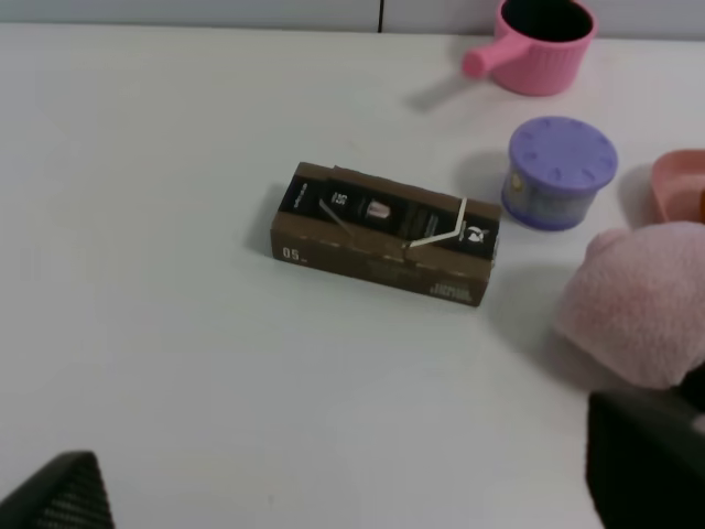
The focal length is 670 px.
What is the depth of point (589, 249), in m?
0.412
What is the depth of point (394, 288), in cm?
47.2
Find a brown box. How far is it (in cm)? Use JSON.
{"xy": [346, 223], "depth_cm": 45.8}
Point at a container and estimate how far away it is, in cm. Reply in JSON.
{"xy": [564, 160], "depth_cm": 47.9}
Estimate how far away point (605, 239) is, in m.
0.405
